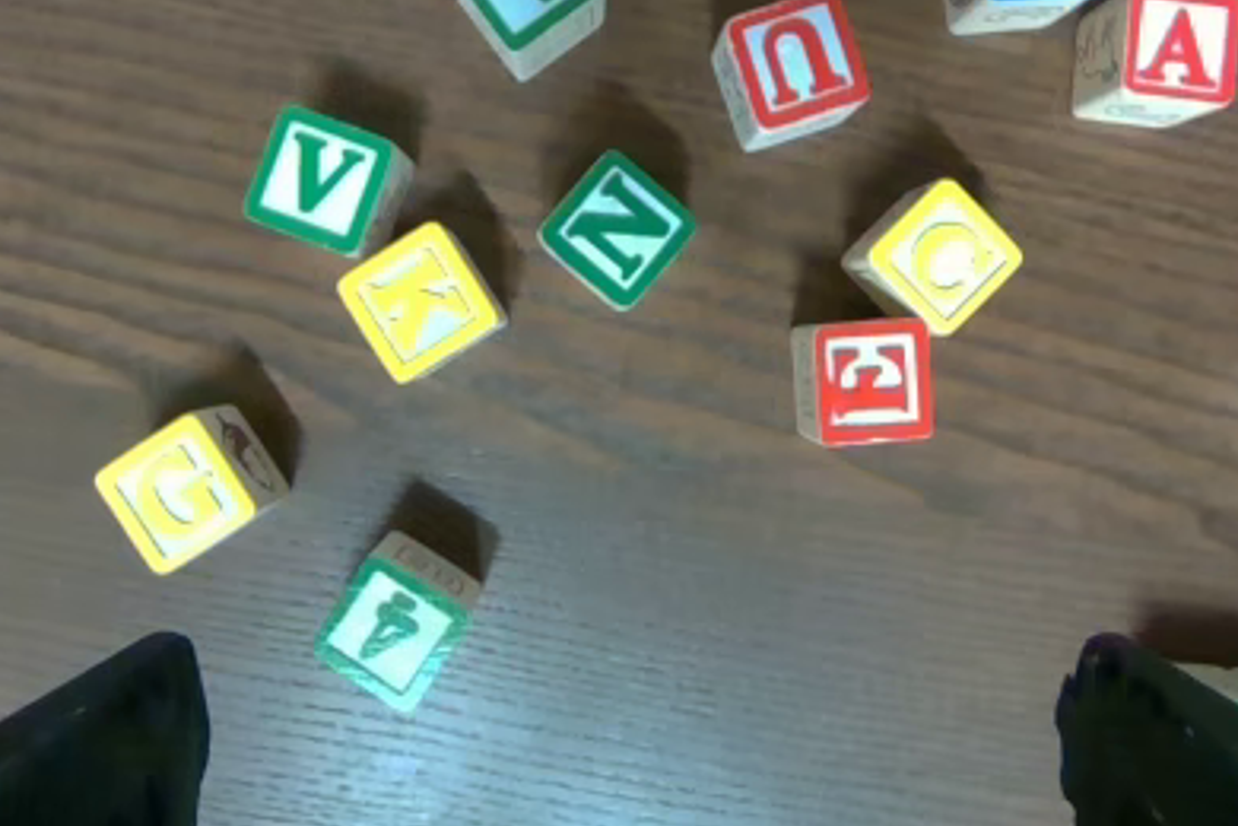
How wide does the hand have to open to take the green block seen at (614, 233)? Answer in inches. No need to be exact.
I'd put it at 1in.
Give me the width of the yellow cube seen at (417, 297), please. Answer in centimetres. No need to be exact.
About 3cm across.
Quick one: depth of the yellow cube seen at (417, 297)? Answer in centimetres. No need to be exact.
Approximately 25cm.
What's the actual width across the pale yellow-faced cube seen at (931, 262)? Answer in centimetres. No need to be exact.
I'd put it at 3cm.
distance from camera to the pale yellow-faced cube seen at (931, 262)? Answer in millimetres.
About 260mm from the camera.
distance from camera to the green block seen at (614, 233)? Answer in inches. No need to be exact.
Approximately 10in.
